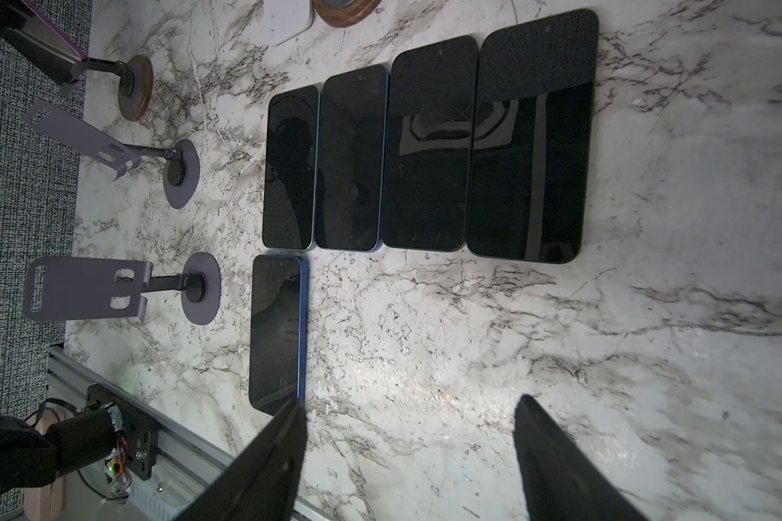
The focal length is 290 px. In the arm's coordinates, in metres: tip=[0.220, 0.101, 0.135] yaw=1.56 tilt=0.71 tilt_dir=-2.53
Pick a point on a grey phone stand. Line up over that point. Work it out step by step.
Grey phone stand: at (76, 288)
Where the gripper would land: (479, 341)
Offset right in the image: about -0.355 m
Offset up in the image: about 0.032 m
Image right, in the arm's axes = (cos(yaw), sin(yaw)) = (cos(1.56), sin(1.56)) = (0.011, 1.000)
Image up, in the arm's axes = (-sin(yaw), cos(yaw)) = (-1.000, 0.011)
Move = offset right * image right + offset up * image up = -0.355 * (0.011, 1.000) + 0.032 * (-1.000, 0.011) = (-0.036, -0.355) m
Target = tip + move = (0.220, 0.101) + (-0.036, -0.355) = (0.184, -0.254) m
Length of the move = sqrt((-0.036)^2 + (-0.355)^2) = 0.357 m
Already lined up (within 0.02 m)? 0.357 >= 0.02, so no
